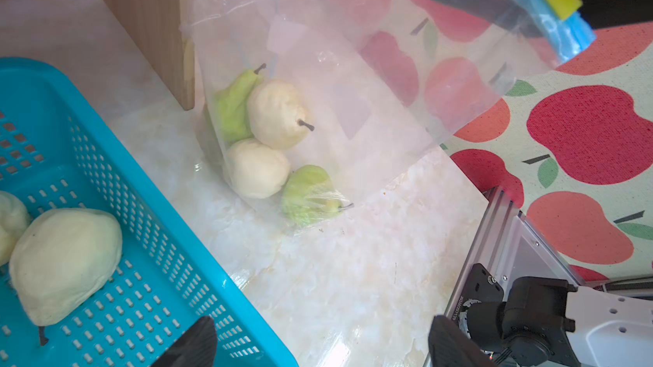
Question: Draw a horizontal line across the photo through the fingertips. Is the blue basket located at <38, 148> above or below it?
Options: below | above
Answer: above

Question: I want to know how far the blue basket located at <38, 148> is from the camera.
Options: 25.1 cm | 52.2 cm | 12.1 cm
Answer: 25.1 cm

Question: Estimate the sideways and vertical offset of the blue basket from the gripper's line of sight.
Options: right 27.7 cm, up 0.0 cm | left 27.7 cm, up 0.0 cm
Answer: left 27.7 cm, up 0.0 cm

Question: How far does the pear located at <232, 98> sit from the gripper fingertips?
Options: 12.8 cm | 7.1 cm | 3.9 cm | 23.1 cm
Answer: 23.1 cm

